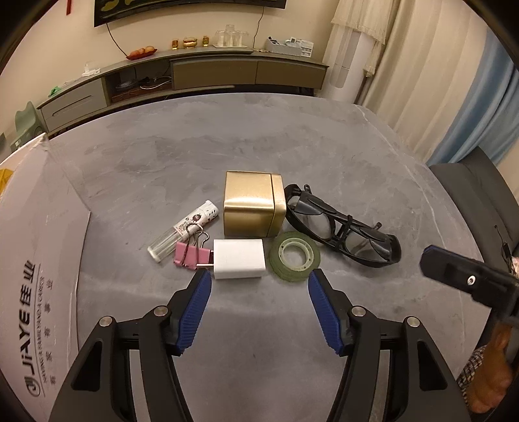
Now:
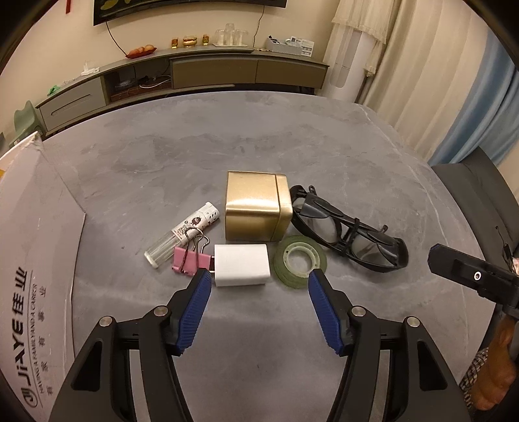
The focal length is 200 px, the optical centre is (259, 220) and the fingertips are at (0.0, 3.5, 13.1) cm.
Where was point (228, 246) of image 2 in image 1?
[226, 241]
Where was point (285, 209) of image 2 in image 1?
[280, 206]
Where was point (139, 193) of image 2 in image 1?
[142, 192]
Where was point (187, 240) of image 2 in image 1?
[188, 235]
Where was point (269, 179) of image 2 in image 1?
[265, 178]
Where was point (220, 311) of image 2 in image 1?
[219, 302]
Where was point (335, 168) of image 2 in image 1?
[332, 168]
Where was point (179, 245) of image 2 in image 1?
[180, 241]
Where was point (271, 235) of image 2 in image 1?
[267, 231]
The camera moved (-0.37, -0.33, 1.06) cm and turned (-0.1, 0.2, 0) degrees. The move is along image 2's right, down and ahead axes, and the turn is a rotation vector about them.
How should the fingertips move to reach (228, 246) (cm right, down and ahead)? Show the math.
Match in image 1: (226, 241)
Lens distortion: small
Without the rotation = (226, 241) rotated by (0.1, -0.2, 0) degrees = (225, 241)
Shift in y = 241 − 246 = -5 px, too small to triangulate
Depth by eye ≈ 15.5 cm
Right of the camera = (x − centre x) × depth / focal length = (228 − 259) × 15.5 / 200 = -2.4 cm
Down from the camera = (y − centre y) × depth / focal length = (246 − 220) × 15.5 / 200 = 2.0 cm
Offset = (right, down, depth) − fingertips = (-2.4, 2.0, 15.5) − (0.0, 3.5, 13.1) = (-2.4, -1.5, 2.4) cm
Between the fingers? no
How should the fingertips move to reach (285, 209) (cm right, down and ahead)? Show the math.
Match in image 1: (280, 206)
Lens distortion: small
Without the rotation = (280, 206) rotated by (0.1, -0.2, 0) degrees = (279, 206)
Shift in x = 279 − 285 = -6 px, too small to triangulate
Depth by eye ≈ 15.1 cm
Right of the camera = (x − centre x) × depth / focal length = (285 − 259) × 15.1 / 200 = 2.0 cm
Down from the camera = (y − centre y) × depth / focal length = (209 − 220) × 15.1 / 200 = -0.8 cm
Offset = (right, down, depth) − fingertips = (2.0, -0.8, 15.1) − (0.0, 3.5, 13.1) = (2.0, -4.3, 2.0) cm
Between the fingers? no
